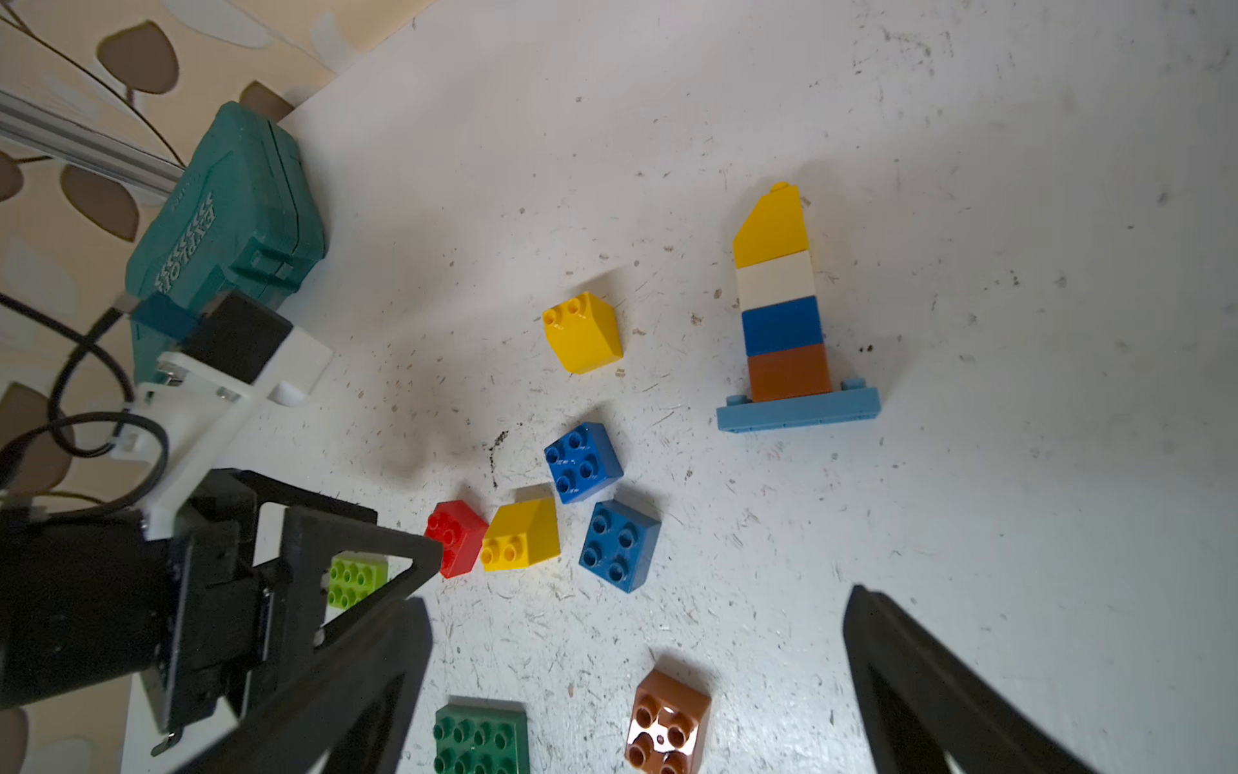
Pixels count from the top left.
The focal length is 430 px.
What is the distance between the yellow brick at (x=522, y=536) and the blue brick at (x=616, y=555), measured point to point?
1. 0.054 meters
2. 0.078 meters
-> 1
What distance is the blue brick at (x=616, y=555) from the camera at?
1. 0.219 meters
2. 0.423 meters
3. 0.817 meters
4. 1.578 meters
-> 1
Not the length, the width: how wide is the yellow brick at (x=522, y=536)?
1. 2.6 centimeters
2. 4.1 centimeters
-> 2
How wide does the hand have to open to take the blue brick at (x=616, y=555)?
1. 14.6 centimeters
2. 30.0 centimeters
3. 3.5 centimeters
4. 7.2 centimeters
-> 3
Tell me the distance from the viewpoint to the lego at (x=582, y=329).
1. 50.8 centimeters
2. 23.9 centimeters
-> 2
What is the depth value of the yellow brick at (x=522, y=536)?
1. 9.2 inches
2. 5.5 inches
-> 1
